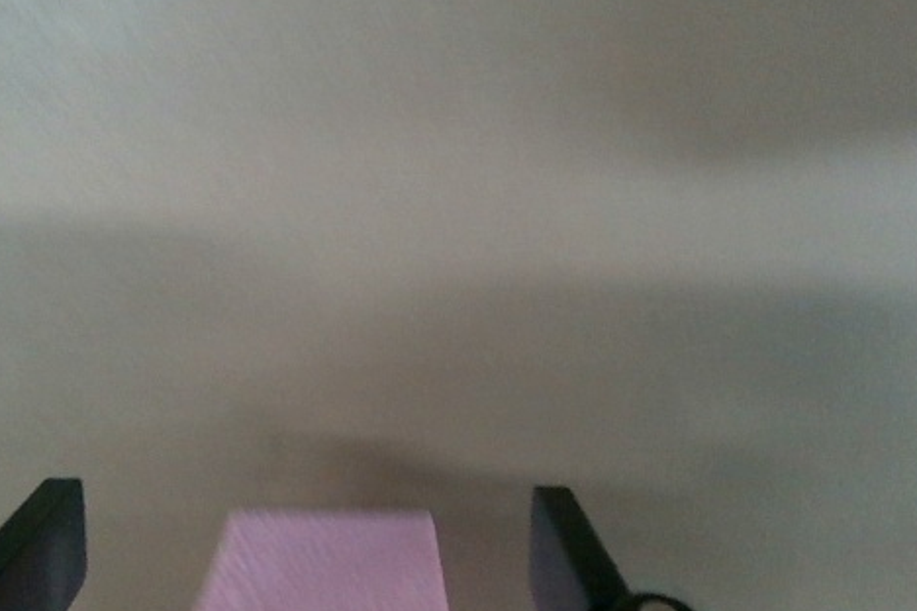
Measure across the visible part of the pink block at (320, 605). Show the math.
Physical span: about 5.4 cm
Edges: (198, 605), (447, 605)
Apparent span = 447 - 198 = 249 px
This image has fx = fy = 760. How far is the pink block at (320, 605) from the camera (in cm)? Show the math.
Depth = focal length * physical span / apparent span = 760 * 5.4 / 249 = 16.5 cm
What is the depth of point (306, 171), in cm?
21.1
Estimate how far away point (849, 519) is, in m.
0.220
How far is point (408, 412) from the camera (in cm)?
21.8
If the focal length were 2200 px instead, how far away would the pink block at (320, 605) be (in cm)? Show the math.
Depth = focal length * physical span / apparent span = 2200 * 5.4 / 249 = 47.7 cm
